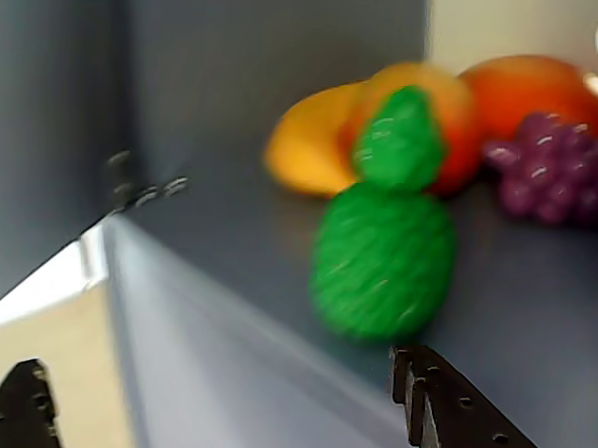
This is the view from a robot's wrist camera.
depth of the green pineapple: 182 millimetres
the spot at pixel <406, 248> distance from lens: 181 millimetres
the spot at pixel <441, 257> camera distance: 186 millimetres
